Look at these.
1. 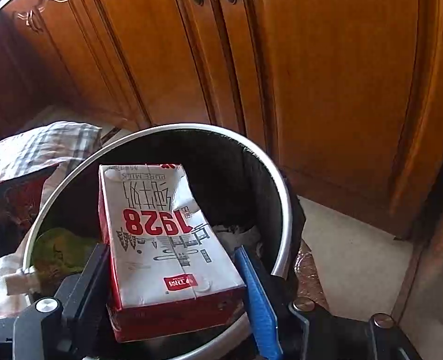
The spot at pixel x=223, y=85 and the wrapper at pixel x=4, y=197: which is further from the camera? the spot at pixel x=223, y=85
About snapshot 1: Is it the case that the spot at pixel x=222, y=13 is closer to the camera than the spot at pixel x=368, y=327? no
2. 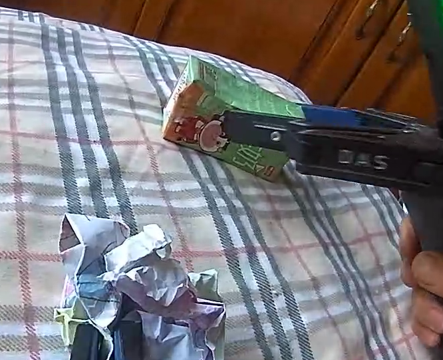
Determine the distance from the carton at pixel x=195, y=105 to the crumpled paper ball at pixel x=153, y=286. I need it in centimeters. 14.4 cm
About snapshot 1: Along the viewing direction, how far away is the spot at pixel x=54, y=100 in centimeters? 136.5 cm
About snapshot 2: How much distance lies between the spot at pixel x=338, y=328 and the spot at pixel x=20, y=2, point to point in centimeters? 112.7 cm
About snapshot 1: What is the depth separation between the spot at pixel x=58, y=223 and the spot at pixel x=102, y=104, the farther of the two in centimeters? 83.1 cm
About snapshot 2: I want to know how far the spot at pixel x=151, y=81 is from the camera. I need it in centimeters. 29.6 cm
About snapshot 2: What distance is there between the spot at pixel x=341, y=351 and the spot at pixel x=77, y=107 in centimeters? 20.6 cm
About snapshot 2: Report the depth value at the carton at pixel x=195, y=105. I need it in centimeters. 24.4 cm
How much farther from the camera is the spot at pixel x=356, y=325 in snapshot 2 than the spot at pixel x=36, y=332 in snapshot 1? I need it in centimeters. 16.6 cm
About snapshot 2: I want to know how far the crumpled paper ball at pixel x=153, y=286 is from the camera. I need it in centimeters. 12.3 cm
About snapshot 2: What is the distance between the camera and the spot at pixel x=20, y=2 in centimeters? 97.1 cm
